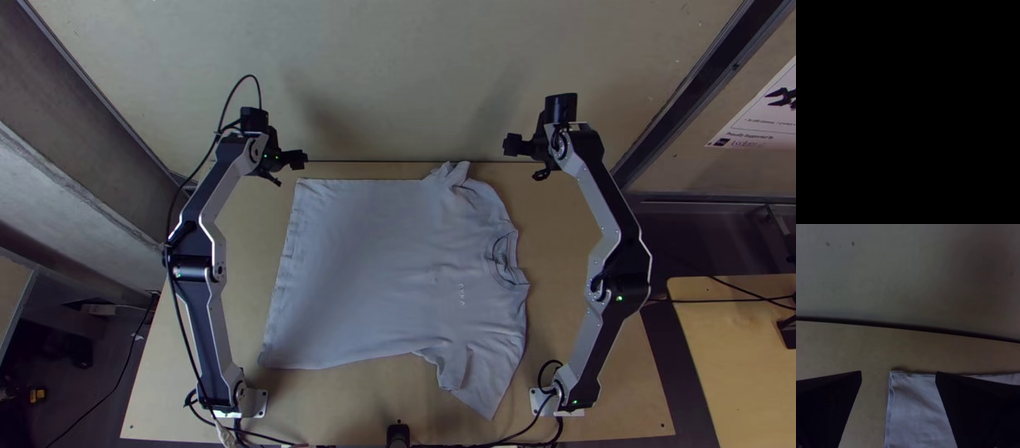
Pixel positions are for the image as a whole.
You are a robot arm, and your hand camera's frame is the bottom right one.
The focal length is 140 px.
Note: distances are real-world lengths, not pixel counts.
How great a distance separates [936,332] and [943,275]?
0.141 meters

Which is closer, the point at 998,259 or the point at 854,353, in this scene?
the point at 998,259

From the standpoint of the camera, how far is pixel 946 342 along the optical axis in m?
0.259

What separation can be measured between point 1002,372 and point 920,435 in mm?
214

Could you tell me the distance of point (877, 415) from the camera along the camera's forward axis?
0.180m

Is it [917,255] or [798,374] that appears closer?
[917,255]

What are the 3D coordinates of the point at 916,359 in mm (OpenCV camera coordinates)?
(13, 38, 232)

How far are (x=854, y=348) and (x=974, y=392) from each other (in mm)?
194

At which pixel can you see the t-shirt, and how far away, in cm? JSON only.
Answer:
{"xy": [916, 402], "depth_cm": 20.0}

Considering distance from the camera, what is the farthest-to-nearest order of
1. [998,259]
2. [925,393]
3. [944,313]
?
1. [944,313]
2. [925,393]
3. [998,259]

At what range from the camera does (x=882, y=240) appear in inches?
4.73

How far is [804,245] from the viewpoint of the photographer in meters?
0.106

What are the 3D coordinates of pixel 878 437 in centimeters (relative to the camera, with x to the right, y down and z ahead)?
(-4.0, 14.6, 16.6)

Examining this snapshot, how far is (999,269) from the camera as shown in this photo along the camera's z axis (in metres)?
0.140

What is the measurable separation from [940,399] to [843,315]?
22.0cm

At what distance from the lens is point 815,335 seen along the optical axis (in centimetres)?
21.0

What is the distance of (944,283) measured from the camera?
0.173 meters

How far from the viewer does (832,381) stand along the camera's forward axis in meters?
0.062
